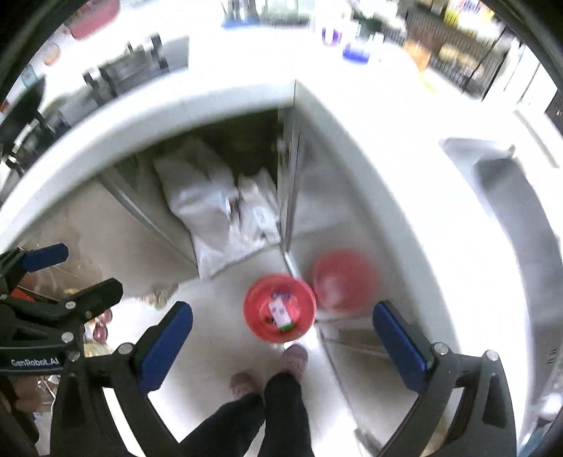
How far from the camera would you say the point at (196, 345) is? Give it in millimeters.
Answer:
770
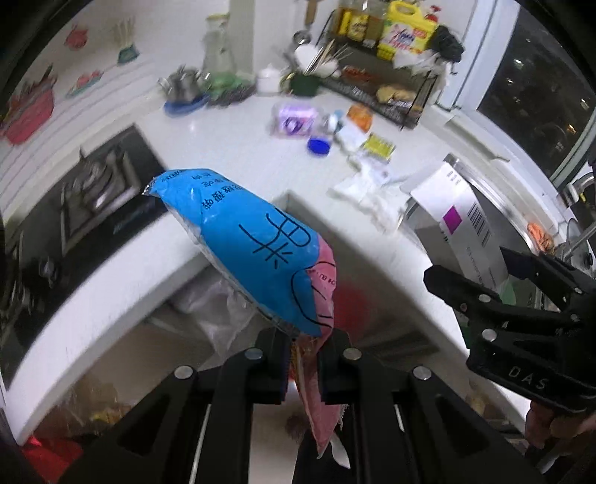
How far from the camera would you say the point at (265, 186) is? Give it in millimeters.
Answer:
344
